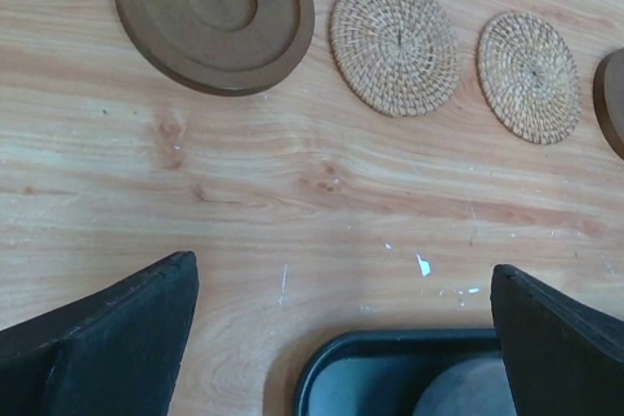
Scanning sideways across the image, starting from which edge, right or left, would the dark brown coaster at (x=214, y=3) turn up sooner?
left
After exchanging the two side halves of this picture, would the right half contain the part of the dark brown coaster at (x=214, y=3)?
yes
